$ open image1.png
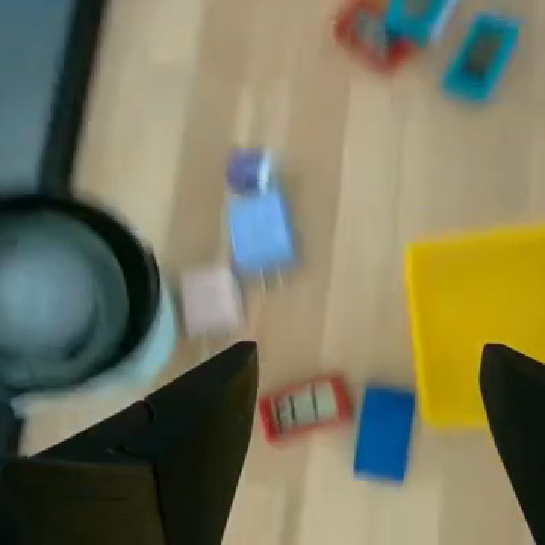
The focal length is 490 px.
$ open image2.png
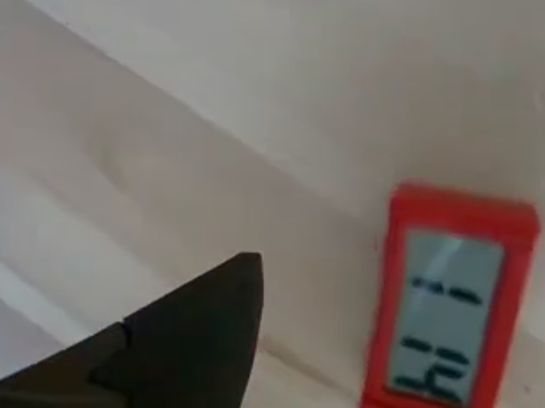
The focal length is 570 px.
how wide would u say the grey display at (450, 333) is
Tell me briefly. Around 0.021 meters across.
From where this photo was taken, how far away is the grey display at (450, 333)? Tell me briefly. Around 0.144 meters.
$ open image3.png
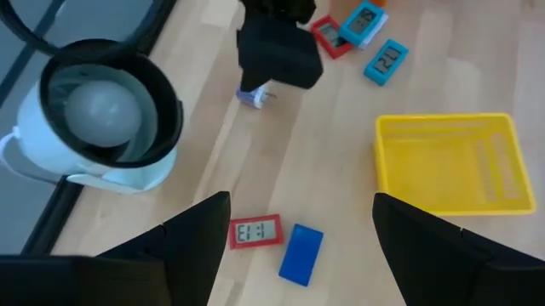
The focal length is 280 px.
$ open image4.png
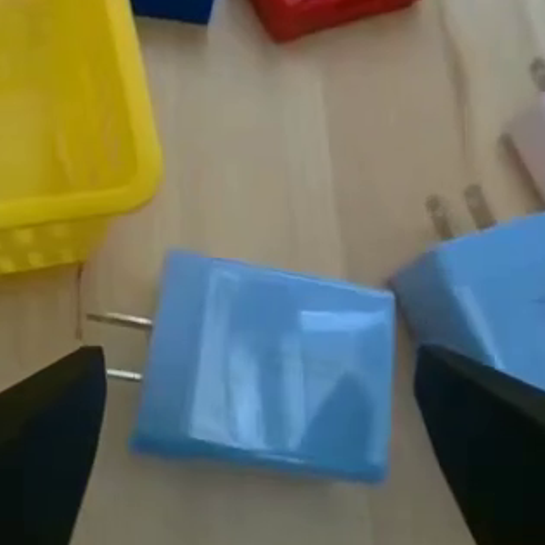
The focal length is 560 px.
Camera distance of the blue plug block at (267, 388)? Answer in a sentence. The blue plug block at (267, 388) sits about 0.122 meters away.
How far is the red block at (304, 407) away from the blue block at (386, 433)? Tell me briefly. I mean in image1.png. 0.060 meters or so.
